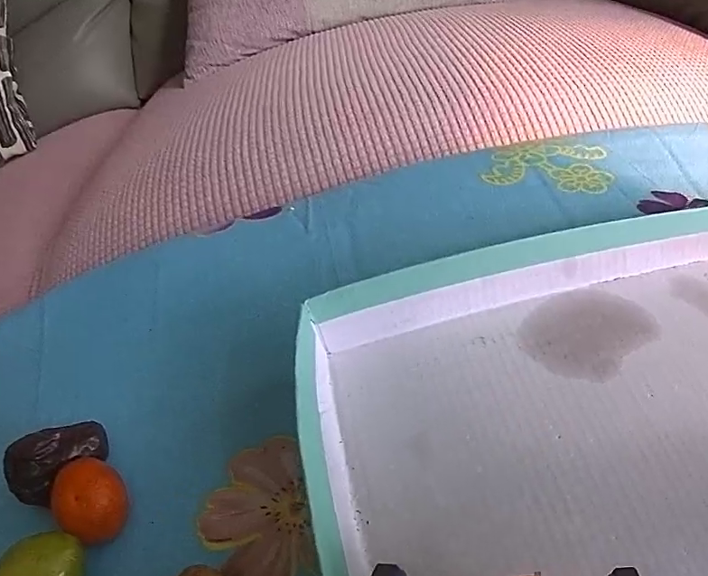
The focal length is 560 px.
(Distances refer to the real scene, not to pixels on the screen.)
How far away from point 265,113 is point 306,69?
91 millimetres

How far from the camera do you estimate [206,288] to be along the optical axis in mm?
310

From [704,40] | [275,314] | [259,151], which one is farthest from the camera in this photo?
[704,40]

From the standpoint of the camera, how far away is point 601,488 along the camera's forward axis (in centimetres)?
16.6

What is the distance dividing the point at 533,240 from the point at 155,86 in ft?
2.725

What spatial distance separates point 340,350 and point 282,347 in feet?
0.108

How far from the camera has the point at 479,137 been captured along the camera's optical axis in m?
0.398

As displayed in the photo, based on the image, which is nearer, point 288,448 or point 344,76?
point 288,448

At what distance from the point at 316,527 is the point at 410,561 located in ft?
0.121

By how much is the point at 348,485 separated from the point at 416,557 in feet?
0.126

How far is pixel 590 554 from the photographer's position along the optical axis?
0.149 metres

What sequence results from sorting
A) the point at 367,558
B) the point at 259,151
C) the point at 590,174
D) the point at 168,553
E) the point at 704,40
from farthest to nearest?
the point at 704,40, the point at 259,151, the point at 590,174, the point at 168,553, the point at 367,558

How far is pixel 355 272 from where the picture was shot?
0.935 ft

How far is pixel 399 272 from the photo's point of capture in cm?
22.9

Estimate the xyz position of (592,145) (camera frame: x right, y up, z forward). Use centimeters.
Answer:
(15.0, 10.2, 33.8)

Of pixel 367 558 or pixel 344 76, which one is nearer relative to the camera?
pixel 367 558

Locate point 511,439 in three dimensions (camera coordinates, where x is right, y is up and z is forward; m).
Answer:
(0.057, -0.055, 0.190)

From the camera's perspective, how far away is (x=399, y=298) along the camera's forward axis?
0.233m

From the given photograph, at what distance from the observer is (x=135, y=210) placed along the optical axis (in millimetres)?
437

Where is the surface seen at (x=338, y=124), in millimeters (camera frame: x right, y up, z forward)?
(-18, 131, 434)

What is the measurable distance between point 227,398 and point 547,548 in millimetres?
155

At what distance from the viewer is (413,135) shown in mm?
409
